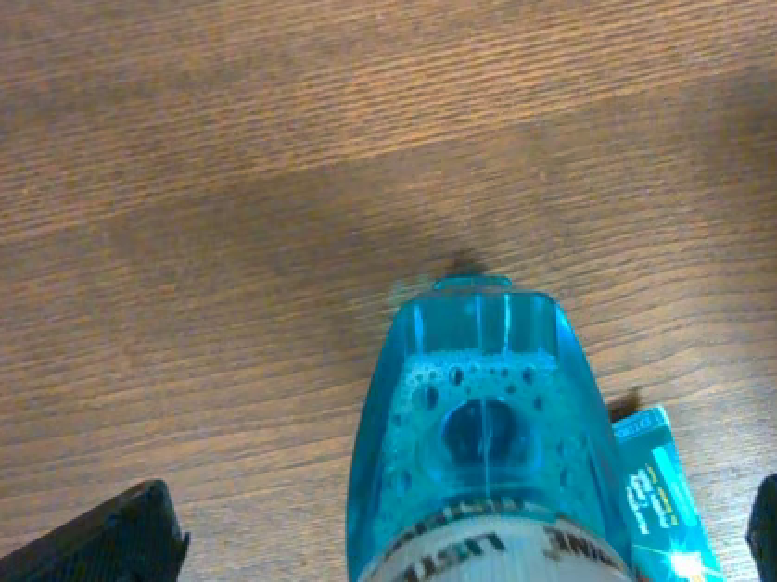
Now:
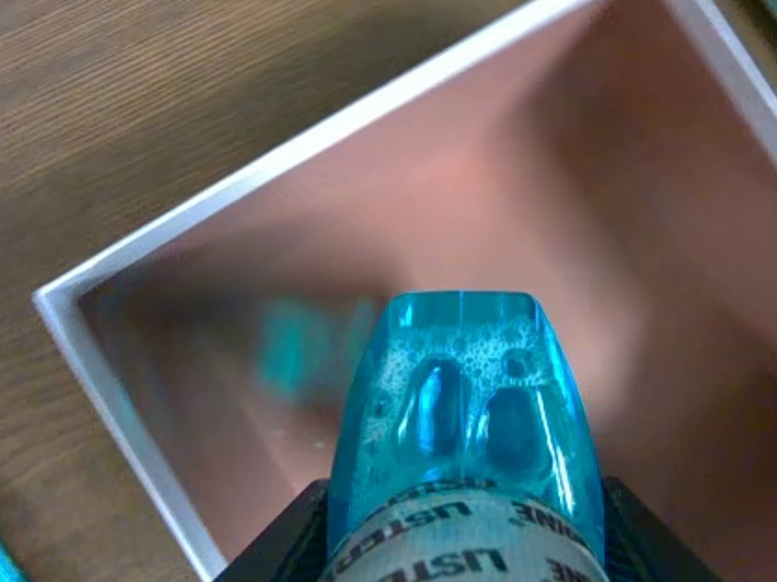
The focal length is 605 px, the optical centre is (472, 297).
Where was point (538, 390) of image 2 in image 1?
moved
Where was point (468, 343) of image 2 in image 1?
moved
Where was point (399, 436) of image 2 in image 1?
moved
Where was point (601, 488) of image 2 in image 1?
on the gripper
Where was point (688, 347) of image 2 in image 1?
out of view
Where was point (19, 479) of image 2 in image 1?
[681, 395]
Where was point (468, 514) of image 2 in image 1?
moved
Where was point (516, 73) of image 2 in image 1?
out of view
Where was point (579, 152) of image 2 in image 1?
out of view
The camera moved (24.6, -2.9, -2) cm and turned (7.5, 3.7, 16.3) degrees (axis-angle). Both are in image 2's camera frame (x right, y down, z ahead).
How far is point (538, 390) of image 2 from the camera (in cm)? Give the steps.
Same point in image 1: it moved, so can't triangulate
Estimated depth ≈ 8.8 cm
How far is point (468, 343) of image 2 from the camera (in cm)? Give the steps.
Same point in image 1: it moved, so can't triangulate
Estimated depth ≈ 9.2 cm
